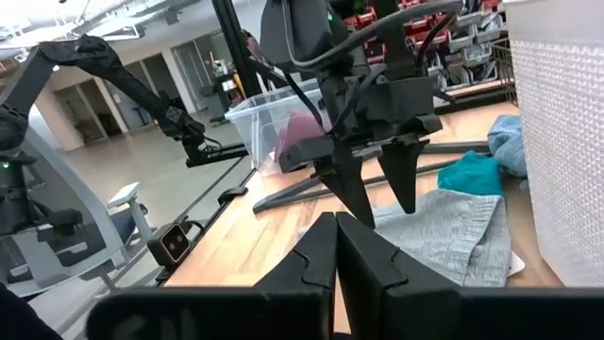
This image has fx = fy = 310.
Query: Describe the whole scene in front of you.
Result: A black robot gripper hangs over a light wooden table where a grey cloth and a teal cloth lie, with your own dark gripper fingers at the bottom of the view. A clear plastic bin stands behind it, and a white textured container is on the right. Another black robot arm and an office chair are on the left, in a bright room with a pale floor.
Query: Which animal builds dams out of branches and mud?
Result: The beaver.
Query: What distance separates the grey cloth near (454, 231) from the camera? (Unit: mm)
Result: 312 millimetres
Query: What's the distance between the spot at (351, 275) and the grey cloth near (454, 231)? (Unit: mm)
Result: 276 millimetres
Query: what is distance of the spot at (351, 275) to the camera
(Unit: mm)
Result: 79 millimetres
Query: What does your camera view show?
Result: It shows a wooden table with folded cloths on it, a black robot gripper reaching over them, and an open indoor space behind.
